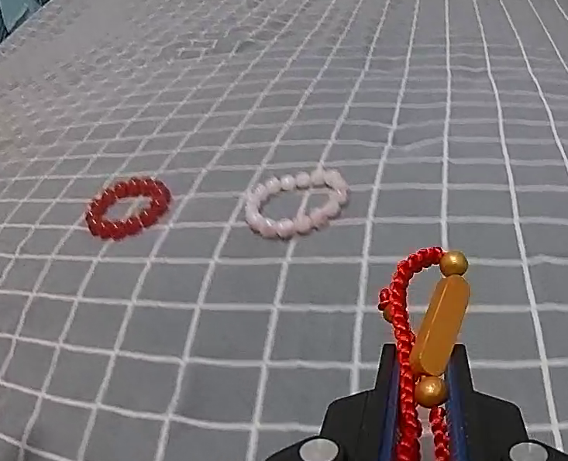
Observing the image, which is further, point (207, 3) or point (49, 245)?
point (207, 3)

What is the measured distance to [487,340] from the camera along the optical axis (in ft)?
0.765

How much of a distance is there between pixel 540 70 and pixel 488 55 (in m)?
0.074

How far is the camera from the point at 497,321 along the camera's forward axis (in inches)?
9.47

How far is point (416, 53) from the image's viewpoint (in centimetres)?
56.8

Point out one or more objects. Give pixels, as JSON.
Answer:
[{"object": "red cord bracelet", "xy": [425, 437]}]

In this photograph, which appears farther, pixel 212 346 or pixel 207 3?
pixel 207 3

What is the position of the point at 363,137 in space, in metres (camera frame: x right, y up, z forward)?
(0.068, 0.082, 0.412)

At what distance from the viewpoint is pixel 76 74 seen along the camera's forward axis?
740 mm

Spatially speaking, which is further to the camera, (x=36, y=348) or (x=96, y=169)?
(x=96, y=169)

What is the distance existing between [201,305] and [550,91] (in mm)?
411

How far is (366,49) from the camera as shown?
1.944 feet

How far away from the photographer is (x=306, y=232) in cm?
32.4

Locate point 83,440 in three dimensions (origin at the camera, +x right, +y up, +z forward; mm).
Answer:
(-122, -113, 237)

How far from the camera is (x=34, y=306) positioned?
1.064 feet

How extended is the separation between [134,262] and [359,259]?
162 mm

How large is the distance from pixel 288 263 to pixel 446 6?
1.979 ft

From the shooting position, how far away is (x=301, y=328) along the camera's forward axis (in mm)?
266
